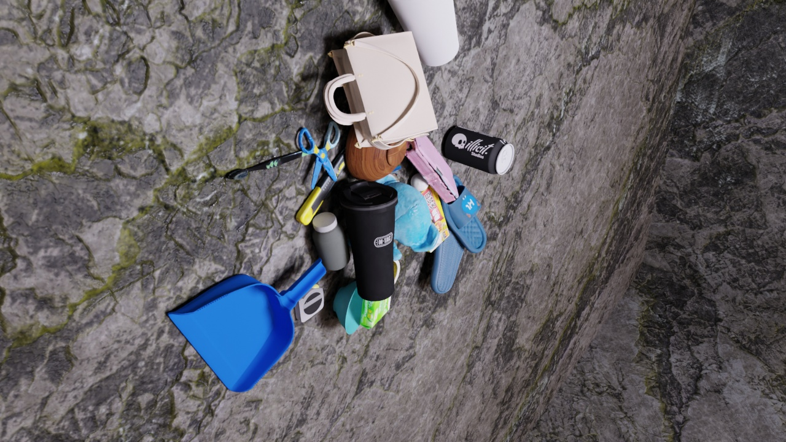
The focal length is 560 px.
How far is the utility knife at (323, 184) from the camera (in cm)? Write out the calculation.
Opposite edges: (343, 154), (299, 222)
Real size across the line of sight ~ 14.8 cm
Apparent size = sqrt((343 - 299)**2 + (222 - 154)**2) = 81 px
Depth = focal length * real size / apparent size = 560 * 14.8 / 81 = 102.3 cm
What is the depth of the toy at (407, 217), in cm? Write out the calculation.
Opposite edges: (384, 177), (400, 258)
Real size across the line of sight ~ 16.7 cm
Apparent size = sqrt((400 - 384)**2 + (258 - 177)**2) = 83 px
Depth = focal length * real size / apparent size = 560 * 16.7 / 83 = 112.7 cm
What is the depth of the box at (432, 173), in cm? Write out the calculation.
Opposite edges: (412, 141), (456, 198)
Real size across the line of sight ~ 15.4 cm
Apparent size = sqrt((456 - 412)**2 + (198 - 141)**2) = 72 px
Depth = focal length * real size / apparent size = 560 * 15.4 / 72 = 119.8 cm
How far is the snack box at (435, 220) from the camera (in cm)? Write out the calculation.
Opposite edges: (427, 185), (443, 241)
Real size across the line of sight ~ 13.4 cm
Apparent size = sqrt((443 - 427)**2 + (241 - 185)**2) = 58 px
Depth = focal length * real size / apparent size = 560 * 13.4 / 58 = 129.4 cm
